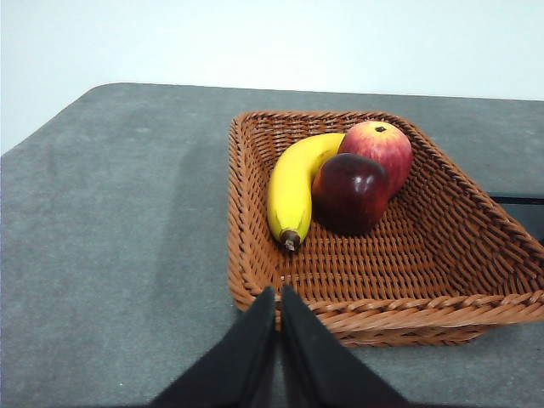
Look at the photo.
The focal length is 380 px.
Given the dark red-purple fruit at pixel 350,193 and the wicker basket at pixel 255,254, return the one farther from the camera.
The dark red-purple fruit.

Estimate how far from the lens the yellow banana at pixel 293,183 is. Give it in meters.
About 0.32 m.

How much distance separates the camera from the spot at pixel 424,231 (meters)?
About 0.33 m.

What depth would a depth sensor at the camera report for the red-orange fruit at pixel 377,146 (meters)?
About 0.34 m.

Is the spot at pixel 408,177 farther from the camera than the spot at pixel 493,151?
No.

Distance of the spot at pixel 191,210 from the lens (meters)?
About 0.37 m.

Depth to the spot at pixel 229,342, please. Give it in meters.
About 0.09 m.

